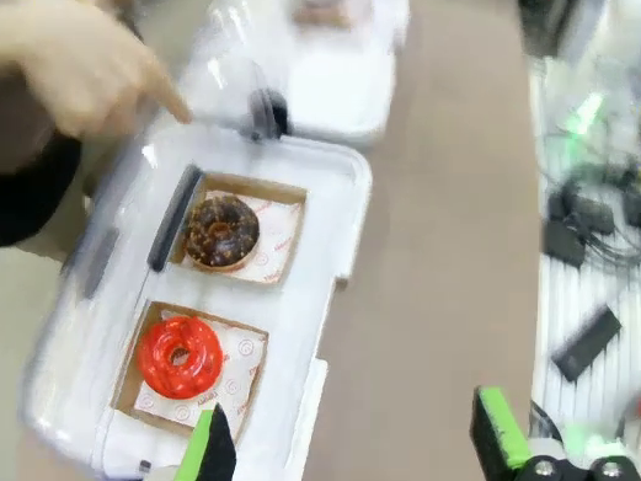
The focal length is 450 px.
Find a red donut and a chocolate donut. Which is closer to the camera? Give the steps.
Red donut: at (179, 336), depth ≈ 46.2 cm
Chocolate donut: at (222, 238), depth ≈ 51.1 cm
Depths: 46.2 < 51.1
Closer to the camera: red donut
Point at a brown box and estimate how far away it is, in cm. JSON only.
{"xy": [257, 271], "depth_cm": 51.9}
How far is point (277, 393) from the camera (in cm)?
46.8
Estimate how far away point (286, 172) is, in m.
0.567
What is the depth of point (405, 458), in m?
0.448
